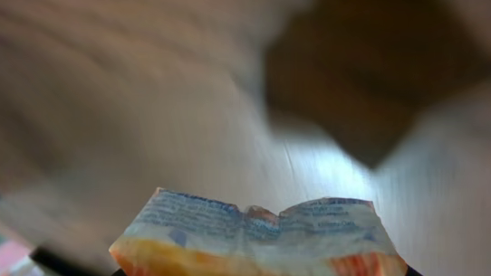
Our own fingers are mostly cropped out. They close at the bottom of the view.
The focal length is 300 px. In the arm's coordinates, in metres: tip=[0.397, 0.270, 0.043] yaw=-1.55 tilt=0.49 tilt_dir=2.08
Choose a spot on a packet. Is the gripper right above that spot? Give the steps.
Packet: at (221, 264)
Spot straight below the gripper: (300, 171)
Gap right in the image ≈ 0.003 m
Gap up in the image ≈ 0.028 m (as if seen from straight overhead; perspective puts the point's pixel below the landing spot)
Image right, in the arm's axes = (cos(yaw), sin(yaw)) = (cos(-1.55), sin(-1.55)) = (0.021, -1.000)
Image up, in the arm's axes = (-sin(yaw), cos(yaw)) = (1.000, 0.021)
Move = gap right · image right + gap up · image up = 0.003 · (0.021, -1.000) + 0.028 · (1.000, 0.021) = (0.028, -0.002) m
Target = tip + move = (0.397, 0.270) + (0.028, -0.002) = (0.425, 0.268) m
Length of the move = √(0.028² + (-0.002)²) = 0.028 m
Lined up (within 0.02 m)? 0.028 ≥ 0.02, so no
